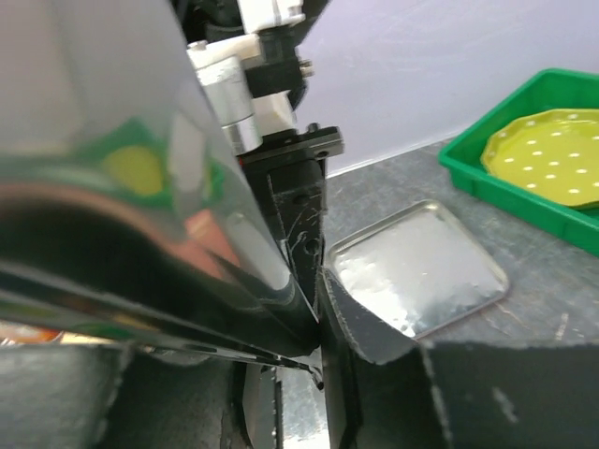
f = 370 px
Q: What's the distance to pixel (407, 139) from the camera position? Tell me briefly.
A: Relative to the camera, pixel (407, 139) sits at a depth of 672 mm.
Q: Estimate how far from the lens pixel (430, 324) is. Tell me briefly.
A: Pixel (430, 324) lies at roughly 435 mm from the camera.
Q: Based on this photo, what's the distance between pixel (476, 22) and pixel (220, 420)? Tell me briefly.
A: Pixel (220, 420) lies at a distance from pixel (476, 22) of about 684 mm.
